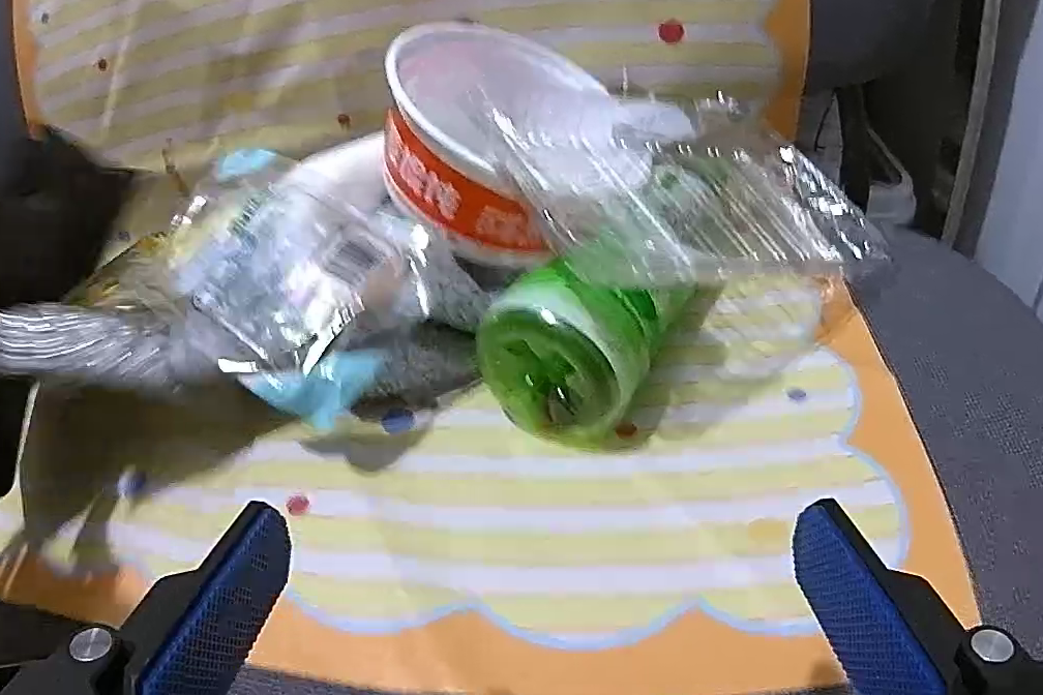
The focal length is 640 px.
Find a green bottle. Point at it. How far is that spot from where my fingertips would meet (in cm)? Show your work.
Where the fingertips would meet: pixel (544, 508), depth ≈ 12.9 cm
Green bottle: pixel (564, 349), depth ≈ 24.4 cm
Forward = object depth - fingertip depth = 24.4 - 12.9 = 11.5 cm
Right of the fingertips ≈ 0.8 cm
Down from the fingertips ≈ -3.0 cm
Straight-line distance = √(forward² + right² + down²) = √(11.5² + 0.8² + (-3.0)²) = 11.9 cm
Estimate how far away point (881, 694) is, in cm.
7.2
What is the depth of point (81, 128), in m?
0.397
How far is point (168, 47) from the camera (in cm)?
36.6
